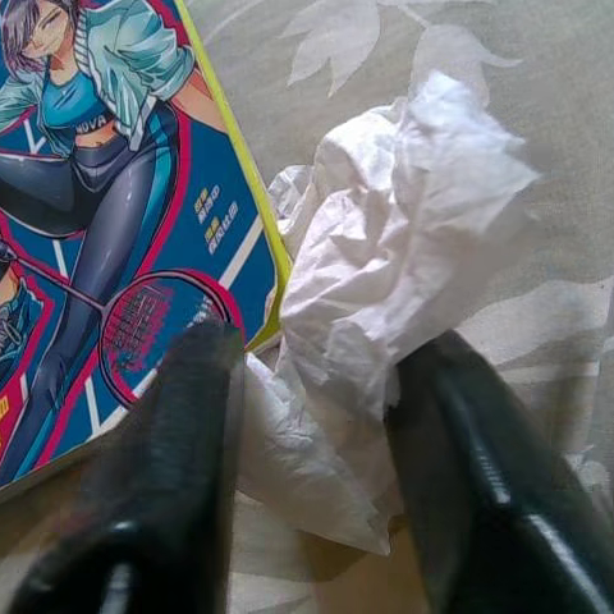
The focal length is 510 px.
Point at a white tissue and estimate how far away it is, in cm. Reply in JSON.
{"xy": [401, 223], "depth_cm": 8.2}
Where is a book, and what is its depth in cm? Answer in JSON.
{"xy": [85, 214], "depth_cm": 17.1}
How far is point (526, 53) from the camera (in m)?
0.133
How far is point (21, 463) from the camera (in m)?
0.158
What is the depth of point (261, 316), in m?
0.126
